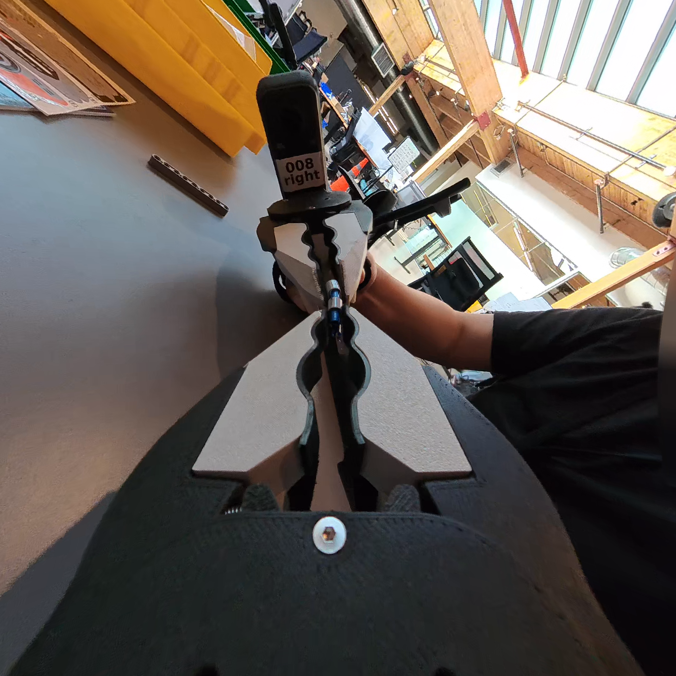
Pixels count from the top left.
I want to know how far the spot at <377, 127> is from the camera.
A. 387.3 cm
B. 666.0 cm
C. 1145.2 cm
A

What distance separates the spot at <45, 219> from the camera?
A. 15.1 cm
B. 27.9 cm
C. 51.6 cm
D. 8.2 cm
A

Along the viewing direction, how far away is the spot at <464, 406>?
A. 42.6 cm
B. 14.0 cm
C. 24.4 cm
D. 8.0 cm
D

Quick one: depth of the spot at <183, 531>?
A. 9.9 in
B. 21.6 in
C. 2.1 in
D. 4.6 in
C

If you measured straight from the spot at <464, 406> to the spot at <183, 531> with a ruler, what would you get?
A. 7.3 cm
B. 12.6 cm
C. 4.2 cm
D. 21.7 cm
A

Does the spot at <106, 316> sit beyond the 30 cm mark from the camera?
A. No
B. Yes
A

